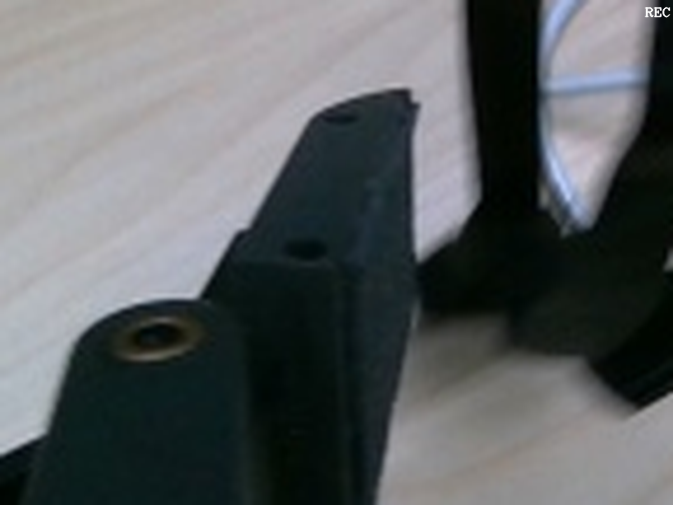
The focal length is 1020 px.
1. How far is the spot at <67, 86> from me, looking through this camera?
The camera is 0.282 m from the spot at <67, 86>.
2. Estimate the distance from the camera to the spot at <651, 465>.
About 0.231 m from the camera.
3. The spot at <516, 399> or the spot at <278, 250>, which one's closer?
It looks like the spot at <278, 250> is nearer.
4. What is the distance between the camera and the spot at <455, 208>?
Roughly 0.264 m.
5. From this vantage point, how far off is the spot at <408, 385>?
Maybe 0.241 m.
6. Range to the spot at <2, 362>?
Looks like 0.248 m.
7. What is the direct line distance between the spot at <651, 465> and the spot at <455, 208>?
0.081 m or so.
